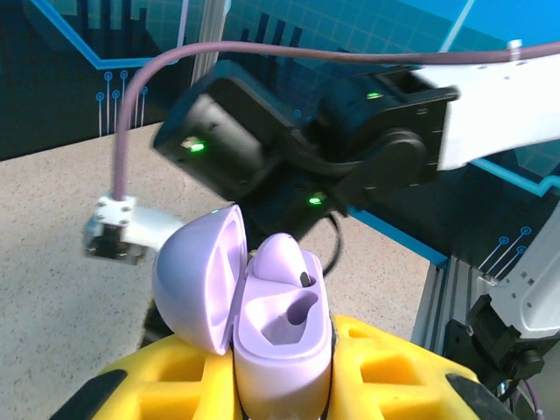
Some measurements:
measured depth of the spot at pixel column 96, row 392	56 mm
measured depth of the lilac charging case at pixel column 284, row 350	63 mm
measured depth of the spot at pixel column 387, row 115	187 mm
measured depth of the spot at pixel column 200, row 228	75 mm
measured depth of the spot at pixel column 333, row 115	216 mm
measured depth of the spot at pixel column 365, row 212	811 mm
